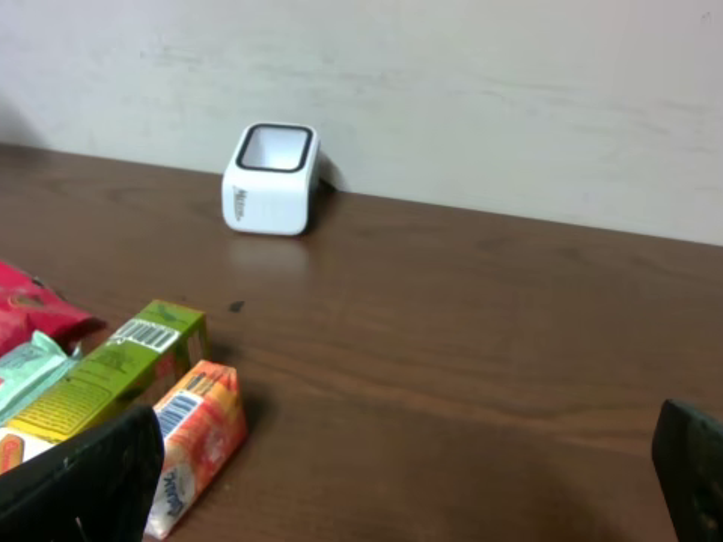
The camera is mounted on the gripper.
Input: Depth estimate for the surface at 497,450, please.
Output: Depth: 290 mm.
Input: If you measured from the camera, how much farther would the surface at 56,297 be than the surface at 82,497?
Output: The surface at 56,297 sits 304 mm further back.
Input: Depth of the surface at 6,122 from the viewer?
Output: 712 mm or so.
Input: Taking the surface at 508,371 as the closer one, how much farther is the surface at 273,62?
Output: The surface at 273,62 sits 223 mm further back.
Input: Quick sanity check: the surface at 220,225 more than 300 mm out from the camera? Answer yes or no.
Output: Yes.
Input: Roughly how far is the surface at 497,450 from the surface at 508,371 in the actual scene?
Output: approx 75 mm
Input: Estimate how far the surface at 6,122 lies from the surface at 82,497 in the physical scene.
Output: The distance is about 815 mm.
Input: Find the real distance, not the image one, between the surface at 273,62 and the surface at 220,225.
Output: The distance is about 202 mm.
